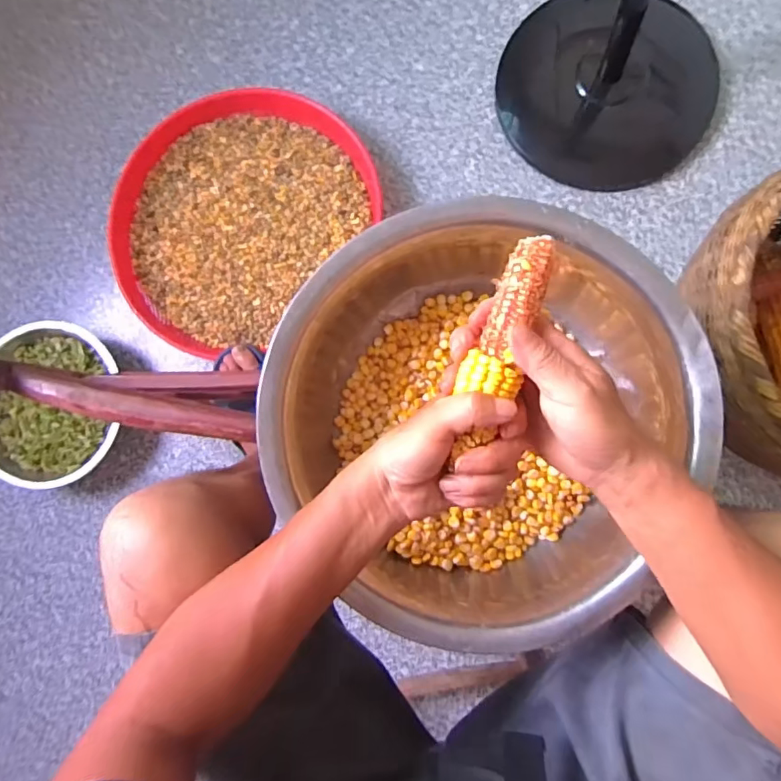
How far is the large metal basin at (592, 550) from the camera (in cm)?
44.7
